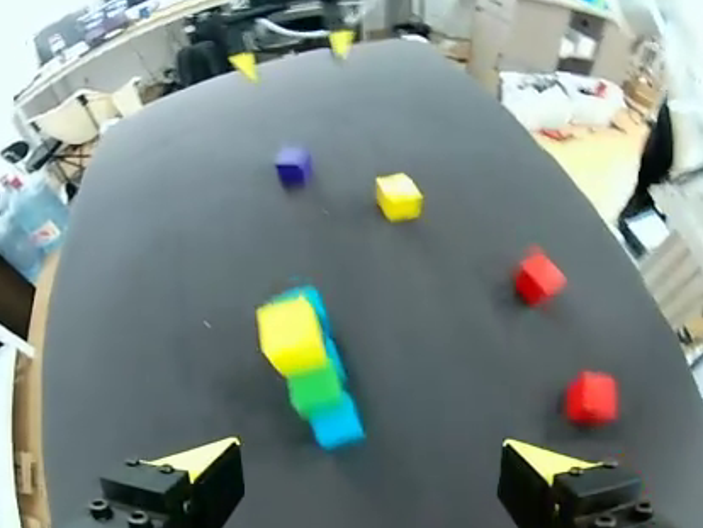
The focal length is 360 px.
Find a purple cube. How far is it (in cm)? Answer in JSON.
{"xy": [294, 162], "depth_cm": 35.3}
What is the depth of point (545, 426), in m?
0.253
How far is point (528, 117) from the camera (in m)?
1.571
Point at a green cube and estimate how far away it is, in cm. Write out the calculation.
Pixel: (316, 387)
Opposite edges: (291, 401), (339, 377)
Apparent span = sqrt((339 - 291)^2 + (401 - 377)^2) = 54 px
Real span ≈ 3.4 cm
Distance = focal length * real span / apparent span = 360 * 3.4 / 54 = 22.7 cm
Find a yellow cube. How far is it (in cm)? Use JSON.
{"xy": [399, 197], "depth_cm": 32.5}
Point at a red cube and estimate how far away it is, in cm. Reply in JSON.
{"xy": [540, 280], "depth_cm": 27.9}
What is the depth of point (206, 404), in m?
0.270
